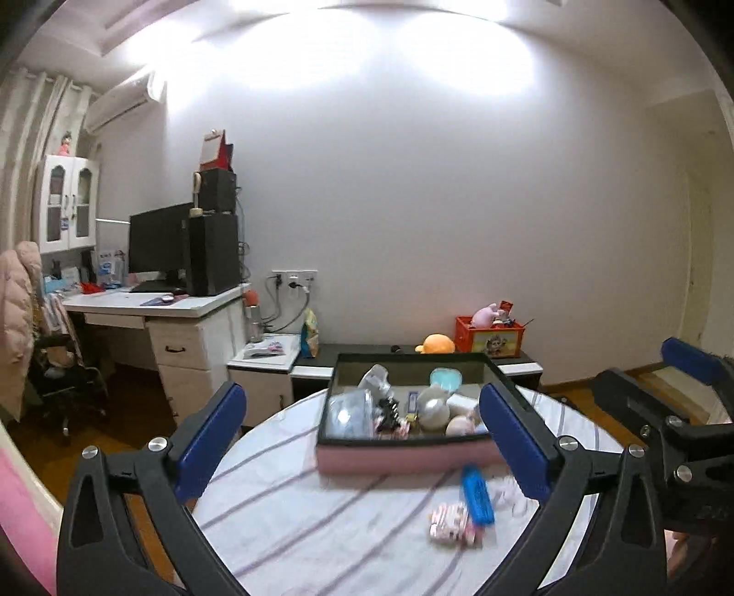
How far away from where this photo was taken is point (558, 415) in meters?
0.34

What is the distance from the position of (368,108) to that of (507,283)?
3.896ft

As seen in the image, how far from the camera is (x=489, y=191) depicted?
1.29 metres

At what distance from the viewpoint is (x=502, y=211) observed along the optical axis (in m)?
1.31

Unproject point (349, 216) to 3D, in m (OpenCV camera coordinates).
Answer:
(-0.051, -0.419, 1.341)

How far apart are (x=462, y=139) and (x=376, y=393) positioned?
1382mm

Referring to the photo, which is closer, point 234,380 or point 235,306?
point 234,380

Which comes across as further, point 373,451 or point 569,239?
point 569,239

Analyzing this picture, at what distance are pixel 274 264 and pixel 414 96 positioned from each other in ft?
3.85

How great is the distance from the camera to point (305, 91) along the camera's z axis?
118.9 cm

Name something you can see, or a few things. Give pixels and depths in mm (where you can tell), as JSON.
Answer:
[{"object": "chair", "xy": [60, 367]}, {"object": "striped cloth", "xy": [294, 514], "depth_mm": 218}, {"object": "white desk", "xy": [184, 312], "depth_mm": 915}, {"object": "blue rectangular case", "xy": [477, 493], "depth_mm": 217}]

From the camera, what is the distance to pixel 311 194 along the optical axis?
132.0 centimetres

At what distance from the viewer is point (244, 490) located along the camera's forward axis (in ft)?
0.79

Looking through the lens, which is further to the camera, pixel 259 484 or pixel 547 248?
pixel 547 248

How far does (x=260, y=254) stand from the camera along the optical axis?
1397 millimetres

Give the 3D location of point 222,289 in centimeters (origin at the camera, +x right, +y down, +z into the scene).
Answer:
(-62.9, -5.5, 118.8)

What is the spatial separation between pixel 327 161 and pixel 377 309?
2.608 ft

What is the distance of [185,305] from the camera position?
95.7 cm
